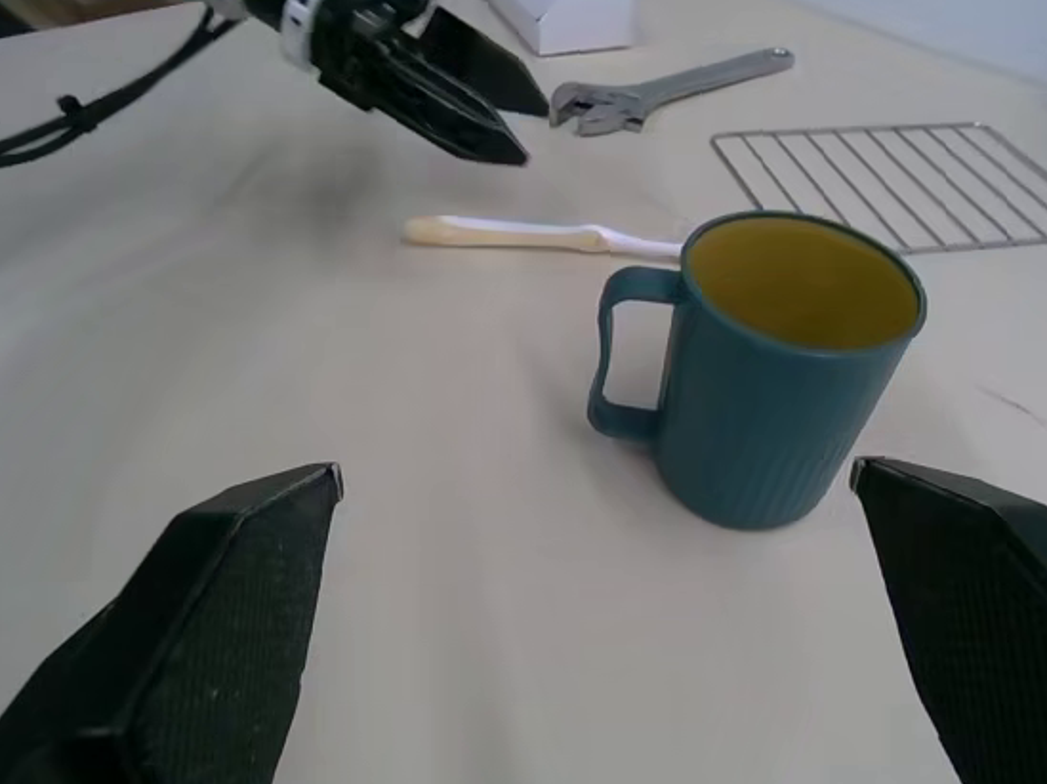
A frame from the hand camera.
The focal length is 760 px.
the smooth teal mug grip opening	10.1 centimeters
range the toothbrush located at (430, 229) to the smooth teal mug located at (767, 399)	23.9 centimeters
